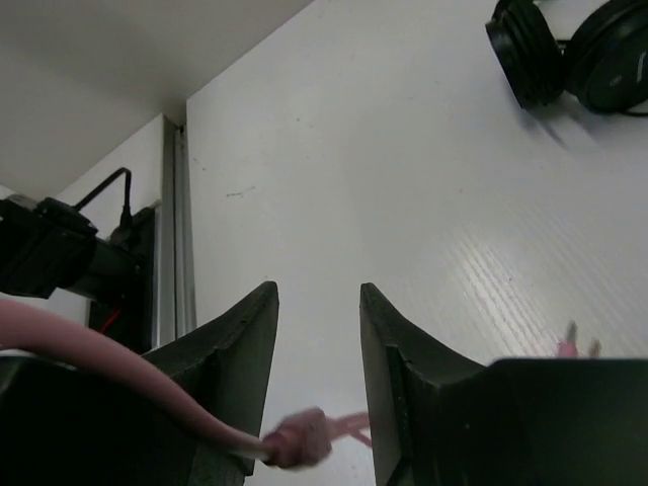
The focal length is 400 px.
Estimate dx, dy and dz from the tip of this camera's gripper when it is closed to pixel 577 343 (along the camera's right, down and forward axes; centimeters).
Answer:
(13.9, 3.7, 6.5)

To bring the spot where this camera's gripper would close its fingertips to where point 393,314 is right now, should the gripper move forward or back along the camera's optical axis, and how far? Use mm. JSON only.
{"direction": "back", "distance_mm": 41}

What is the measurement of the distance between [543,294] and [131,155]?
58.9 centimetres

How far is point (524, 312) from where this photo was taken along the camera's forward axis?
235 millimetres

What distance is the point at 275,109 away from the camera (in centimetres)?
47.1

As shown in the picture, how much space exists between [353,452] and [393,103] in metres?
0.29

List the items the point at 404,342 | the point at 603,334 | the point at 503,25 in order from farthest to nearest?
the point at 503,25 → the point at 603,334 → the point at 404,342

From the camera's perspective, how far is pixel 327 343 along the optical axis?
0.29 m

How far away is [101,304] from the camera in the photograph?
430 mm

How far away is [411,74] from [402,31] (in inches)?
2.81

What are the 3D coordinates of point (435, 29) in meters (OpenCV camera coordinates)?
(0.102, -0.209, 0.392)

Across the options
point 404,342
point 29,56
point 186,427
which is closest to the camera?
point 186,427

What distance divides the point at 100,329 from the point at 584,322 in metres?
0.45

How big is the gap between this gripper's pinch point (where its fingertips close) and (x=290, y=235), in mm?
218

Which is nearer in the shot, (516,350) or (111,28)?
(516,350)

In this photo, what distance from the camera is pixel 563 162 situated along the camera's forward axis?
26.5 cm

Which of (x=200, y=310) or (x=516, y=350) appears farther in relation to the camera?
(x=200, y=310)

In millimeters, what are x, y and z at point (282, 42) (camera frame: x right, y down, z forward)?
(-68, -270, 538)

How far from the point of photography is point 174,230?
48.0 centimetres

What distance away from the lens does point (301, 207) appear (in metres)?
0.37

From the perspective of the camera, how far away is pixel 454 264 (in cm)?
27.1

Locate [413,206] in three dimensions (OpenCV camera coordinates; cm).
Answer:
(6.3, -2.7, 31.0)

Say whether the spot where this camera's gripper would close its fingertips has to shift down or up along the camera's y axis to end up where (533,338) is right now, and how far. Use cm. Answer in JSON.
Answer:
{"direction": "down", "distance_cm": 3.8}

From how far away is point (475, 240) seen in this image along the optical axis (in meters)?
0.27

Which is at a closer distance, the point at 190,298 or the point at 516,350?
the point at 516,350

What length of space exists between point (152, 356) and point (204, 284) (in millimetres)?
329

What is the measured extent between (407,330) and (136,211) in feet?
1.66
